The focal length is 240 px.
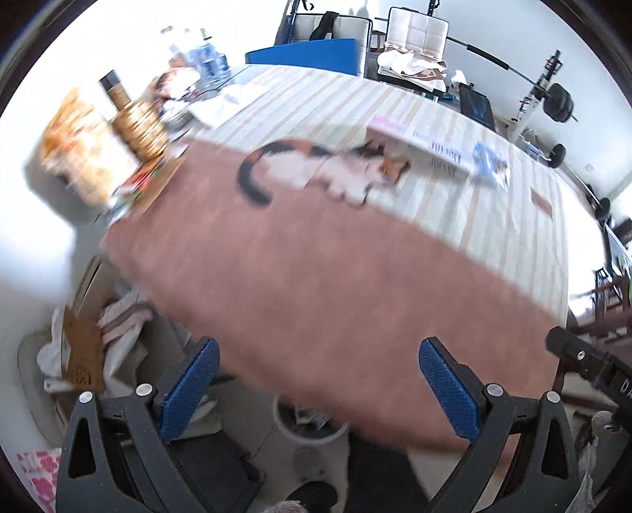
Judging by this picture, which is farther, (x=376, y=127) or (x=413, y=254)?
(x=376, y=127)

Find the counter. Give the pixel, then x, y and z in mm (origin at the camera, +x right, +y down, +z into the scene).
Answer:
[316,284], at (-1, 22, 313)

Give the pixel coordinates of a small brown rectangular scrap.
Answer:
(541, 201)

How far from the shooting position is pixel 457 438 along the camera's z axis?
0.23 meters

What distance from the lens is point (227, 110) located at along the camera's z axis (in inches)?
17.75

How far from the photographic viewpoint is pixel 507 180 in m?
0.34

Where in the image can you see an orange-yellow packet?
(79, 146)

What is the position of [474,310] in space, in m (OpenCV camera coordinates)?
(0.224, 0.061, 0.290)

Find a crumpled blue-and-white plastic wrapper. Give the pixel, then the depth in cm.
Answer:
(490, 162), 34.5 cm

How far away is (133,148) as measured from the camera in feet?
1.20

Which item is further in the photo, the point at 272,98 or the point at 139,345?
the point at 139,345

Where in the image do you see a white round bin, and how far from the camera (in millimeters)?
[310, 428], 711 millimeters

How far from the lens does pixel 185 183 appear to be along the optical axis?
15.27 inches

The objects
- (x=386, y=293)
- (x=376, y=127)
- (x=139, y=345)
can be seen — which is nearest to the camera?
(x=386, y=293)

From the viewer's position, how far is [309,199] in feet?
1.17

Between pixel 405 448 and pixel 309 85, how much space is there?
75.7 centimetres

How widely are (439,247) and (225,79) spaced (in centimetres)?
73.3

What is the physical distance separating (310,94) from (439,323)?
0.54 metres

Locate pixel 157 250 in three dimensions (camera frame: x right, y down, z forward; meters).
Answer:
(-0.269, -0.028, 0.344)

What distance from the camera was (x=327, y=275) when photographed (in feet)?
1.04

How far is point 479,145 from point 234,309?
0.54m

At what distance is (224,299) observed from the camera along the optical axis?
31.2 centimetres
